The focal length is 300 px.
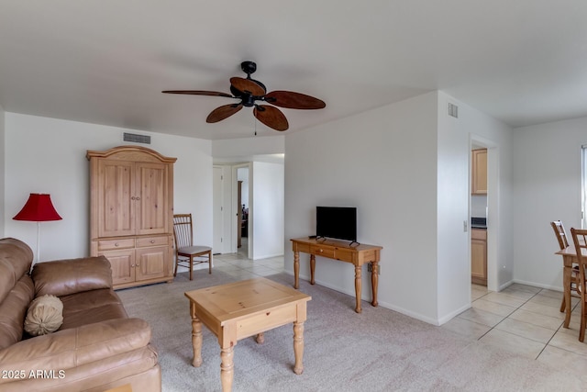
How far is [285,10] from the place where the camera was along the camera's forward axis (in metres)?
1.76

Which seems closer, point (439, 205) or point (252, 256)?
point (439, 205)

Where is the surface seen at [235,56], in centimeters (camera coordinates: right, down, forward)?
(-46, -109, 232)

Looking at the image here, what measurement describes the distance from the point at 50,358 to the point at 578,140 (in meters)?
5.86

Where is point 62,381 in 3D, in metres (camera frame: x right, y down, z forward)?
(-0.99, 0.79, 1.26)

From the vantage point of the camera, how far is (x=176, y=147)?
17.3 feet

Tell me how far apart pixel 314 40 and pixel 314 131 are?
8.26 feet

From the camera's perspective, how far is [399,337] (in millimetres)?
2768

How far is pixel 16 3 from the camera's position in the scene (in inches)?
66.9

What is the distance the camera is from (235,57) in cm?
234

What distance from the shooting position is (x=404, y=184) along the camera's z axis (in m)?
3.35

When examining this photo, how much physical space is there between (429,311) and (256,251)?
3998 mm

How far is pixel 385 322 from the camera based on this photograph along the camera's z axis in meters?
3.10

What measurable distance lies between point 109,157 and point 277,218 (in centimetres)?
357

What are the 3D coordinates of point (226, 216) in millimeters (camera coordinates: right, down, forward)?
(-1584, 474, 6957)

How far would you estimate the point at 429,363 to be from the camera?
2.34m

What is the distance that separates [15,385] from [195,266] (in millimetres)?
4381

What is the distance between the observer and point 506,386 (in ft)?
6.75

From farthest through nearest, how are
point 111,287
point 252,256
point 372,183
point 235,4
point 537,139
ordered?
point 252,256 > point 537,139 > point 372,183 > point 111,287 > point 235,4

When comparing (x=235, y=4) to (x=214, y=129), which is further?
(x=214, y=129)

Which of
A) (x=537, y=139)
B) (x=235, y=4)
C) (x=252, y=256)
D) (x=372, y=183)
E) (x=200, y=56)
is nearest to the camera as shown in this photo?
(x=235, y=4)

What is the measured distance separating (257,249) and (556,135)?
545 centimetres

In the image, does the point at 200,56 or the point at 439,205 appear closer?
the point at 200,56
